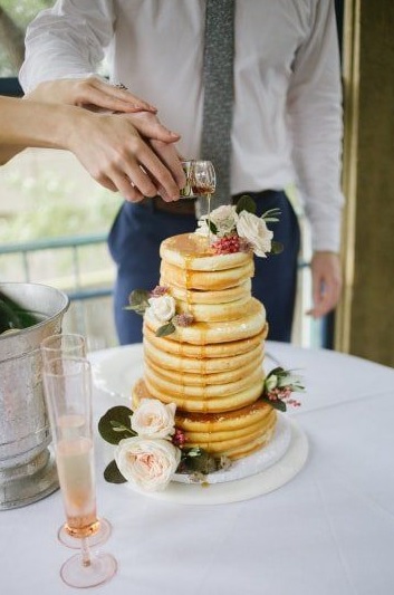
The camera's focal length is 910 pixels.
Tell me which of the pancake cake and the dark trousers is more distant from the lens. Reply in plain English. Looks like the dark trousers.
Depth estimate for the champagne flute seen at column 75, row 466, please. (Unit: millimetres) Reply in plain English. 905 millimetres, roughly.
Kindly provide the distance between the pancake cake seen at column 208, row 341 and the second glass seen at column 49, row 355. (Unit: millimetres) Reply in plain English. Around 209 millimetres, point to point.
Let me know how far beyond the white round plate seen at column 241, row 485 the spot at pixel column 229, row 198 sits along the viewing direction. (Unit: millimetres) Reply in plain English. Looks like 566 millimetres.
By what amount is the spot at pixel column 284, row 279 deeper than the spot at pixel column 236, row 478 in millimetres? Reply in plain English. The spot at pixel column 284, row 279 is 706 millimetres farther back.
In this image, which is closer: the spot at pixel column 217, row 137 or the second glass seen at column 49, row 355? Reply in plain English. the second glass seen at column 49, row 355
